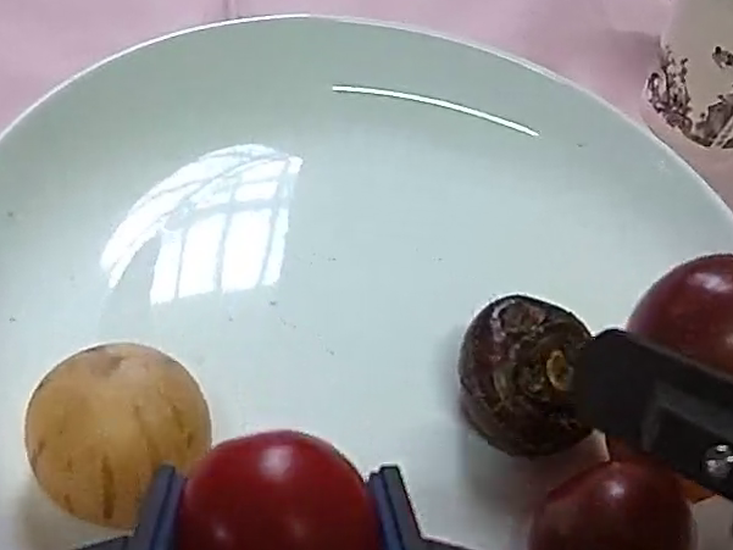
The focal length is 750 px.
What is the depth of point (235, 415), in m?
0.193
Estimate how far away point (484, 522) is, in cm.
18.0
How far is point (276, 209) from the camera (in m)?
0.237
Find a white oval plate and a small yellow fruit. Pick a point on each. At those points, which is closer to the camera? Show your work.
White oval plate: pixel (296, 205), depth: about 23.9 cm
Small yellow fruit: pixel (114, 415), depth: about 15.1 cm
Comparison: 15.1 < 23.9
Closer to the camera: small yellow fruit
